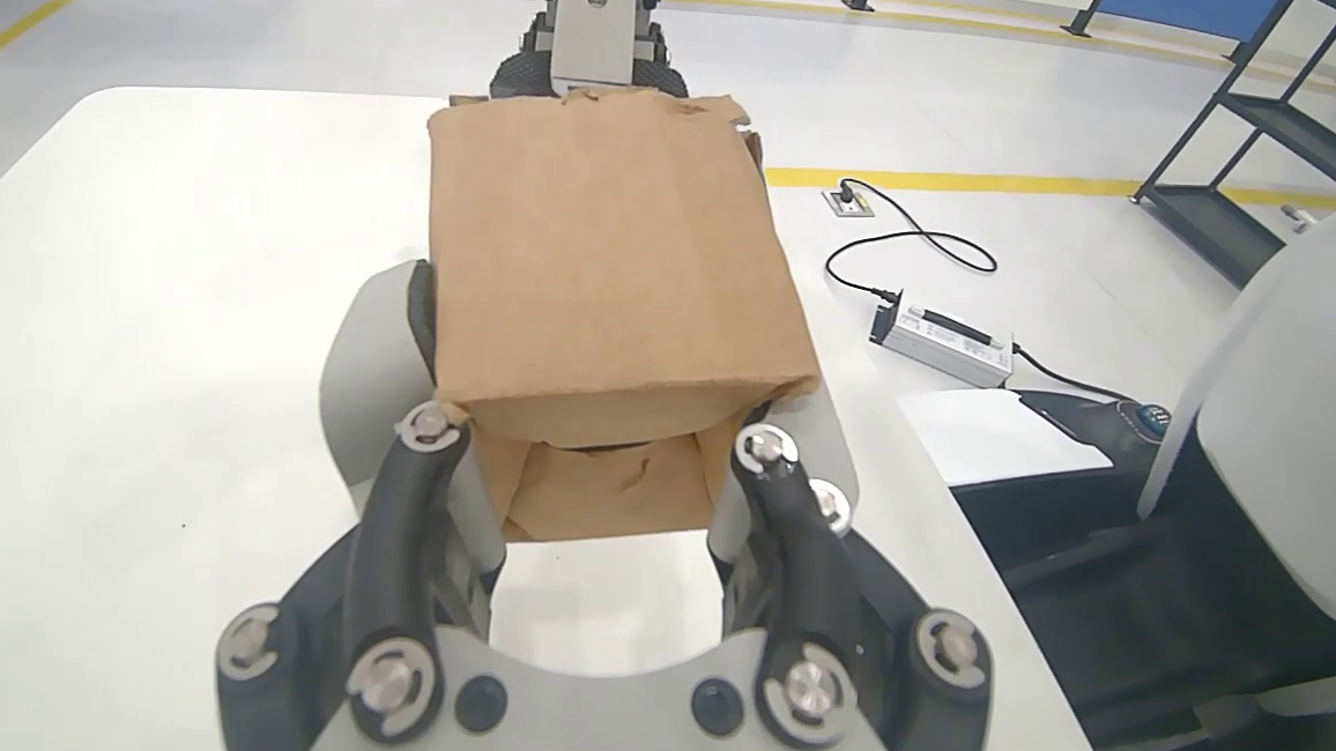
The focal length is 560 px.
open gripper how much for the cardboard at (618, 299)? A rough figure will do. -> Somewhere near 7 cm.
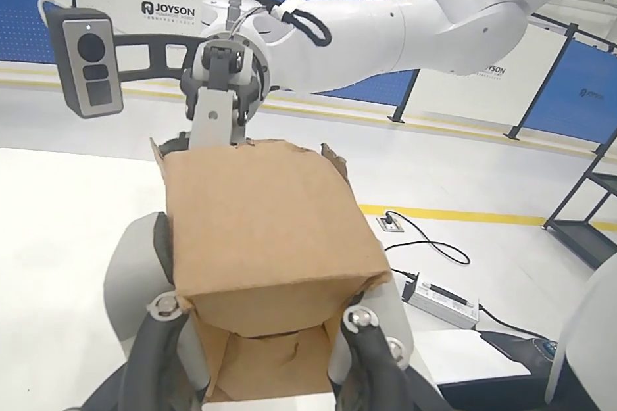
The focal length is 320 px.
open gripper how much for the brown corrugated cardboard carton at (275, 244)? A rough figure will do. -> Somewhere near 6 cm.
